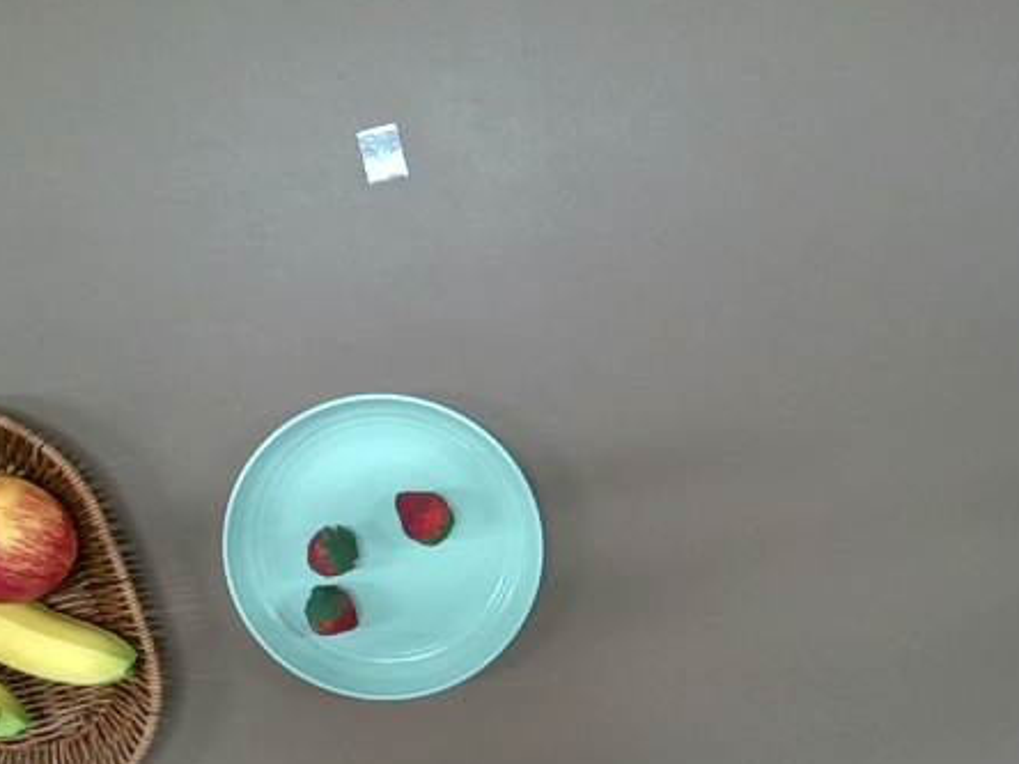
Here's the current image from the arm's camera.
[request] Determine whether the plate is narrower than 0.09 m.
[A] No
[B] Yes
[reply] A
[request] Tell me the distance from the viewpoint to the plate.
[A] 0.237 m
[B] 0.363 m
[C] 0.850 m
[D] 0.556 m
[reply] D
